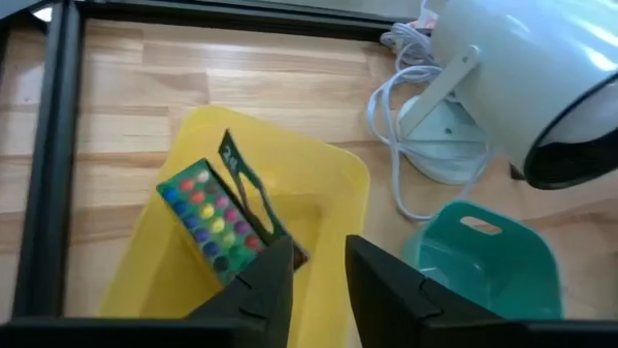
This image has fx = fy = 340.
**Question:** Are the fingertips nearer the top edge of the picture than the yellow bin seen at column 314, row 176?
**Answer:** No.

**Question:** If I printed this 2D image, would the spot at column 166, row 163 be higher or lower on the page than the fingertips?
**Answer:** Higher.

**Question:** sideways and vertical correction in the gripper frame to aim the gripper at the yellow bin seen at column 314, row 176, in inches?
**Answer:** Right by 0.3 in and down by 1.0 in.

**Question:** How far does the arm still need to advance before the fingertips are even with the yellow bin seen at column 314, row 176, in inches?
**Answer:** Roughly 6.1 in.

